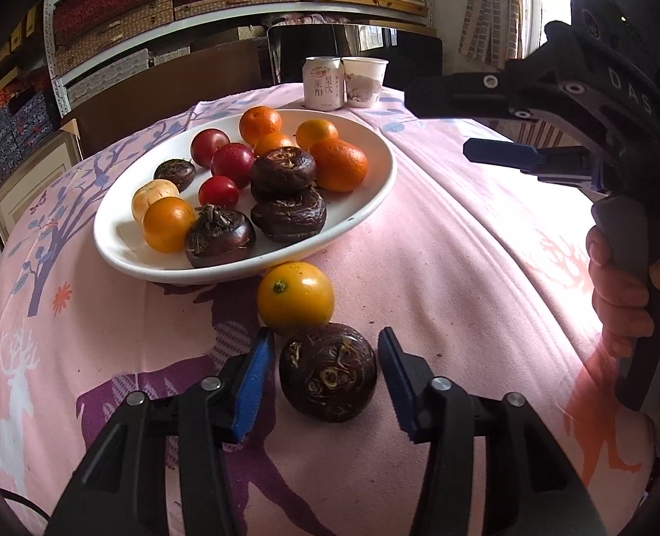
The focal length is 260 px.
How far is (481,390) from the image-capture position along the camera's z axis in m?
0.107

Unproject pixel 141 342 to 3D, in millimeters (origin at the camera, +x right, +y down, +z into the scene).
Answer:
(-111, 44, 122)

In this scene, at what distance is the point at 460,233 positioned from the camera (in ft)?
0.576

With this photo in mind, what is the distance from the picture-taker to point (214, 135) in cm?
21.3

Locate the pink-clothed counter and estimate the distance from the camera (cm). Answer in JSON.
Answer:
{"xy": [457, 245], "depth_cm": 16.9}

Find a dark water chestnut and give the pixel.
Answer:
(328,377)

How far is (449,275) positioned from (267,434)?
0.136 meters

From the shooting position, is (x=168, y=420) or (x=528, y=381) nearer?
(x=168, y=420)

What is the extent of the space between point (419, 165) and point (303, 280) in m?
0.198

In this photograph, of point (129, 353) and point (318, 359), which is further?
point (129, 353)

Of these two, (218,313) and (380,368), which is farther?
(218,313)

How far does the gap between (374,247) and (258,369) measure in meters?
0.109

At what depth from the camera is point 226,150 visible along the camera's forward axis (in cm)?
17.9

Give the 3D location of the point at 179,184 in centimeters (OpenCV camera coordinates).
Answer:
(-13.3, -7.4, 19.7)

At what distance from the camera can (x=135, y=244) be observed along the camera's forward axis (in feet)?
0.513

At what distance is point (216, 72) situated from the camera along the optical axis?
0.760 m

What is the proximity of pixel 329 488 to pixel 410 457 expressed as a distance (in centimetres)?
3.8

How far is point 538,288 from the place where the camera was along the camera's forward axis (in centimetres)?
14.3

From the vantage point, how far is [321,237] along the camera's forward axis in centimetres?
12.3

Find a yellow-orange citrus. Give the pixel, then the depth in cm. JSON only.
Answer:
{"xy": [295, 295], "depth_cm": 10.8}

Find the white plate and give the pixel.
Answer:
[371,202]
